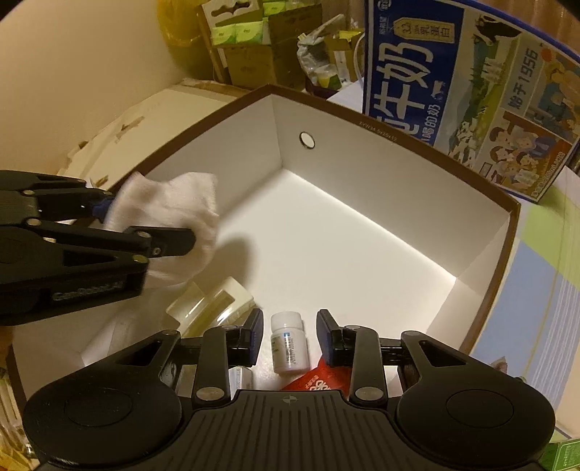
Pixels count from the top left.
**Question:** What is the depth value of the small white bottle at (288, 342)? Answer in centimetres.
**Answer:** Close to 18.7 centimetres.

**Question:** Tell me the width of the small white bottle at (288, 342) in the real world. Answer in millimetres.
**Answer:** It measures about 27 millimetres.

